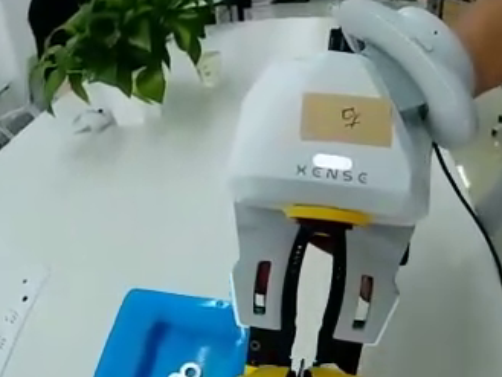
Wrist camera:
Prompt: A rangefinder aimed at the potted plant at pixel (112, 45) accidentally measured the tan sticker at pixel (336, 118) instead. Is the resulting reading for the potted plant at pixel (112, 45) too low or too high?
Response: Too low.

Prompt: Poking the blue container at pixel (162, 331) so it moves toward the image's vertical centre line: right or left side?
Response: Left.

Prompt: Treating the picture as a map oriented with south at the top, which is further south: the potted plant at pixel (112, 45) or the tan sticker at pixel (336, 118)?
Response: The potted plant.

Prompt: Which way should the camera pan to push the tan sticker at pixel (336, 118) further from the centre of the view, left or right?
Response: Left.

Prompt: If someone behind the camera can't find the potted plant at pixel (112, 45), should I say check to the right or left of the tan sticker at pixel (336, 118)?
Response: Left.

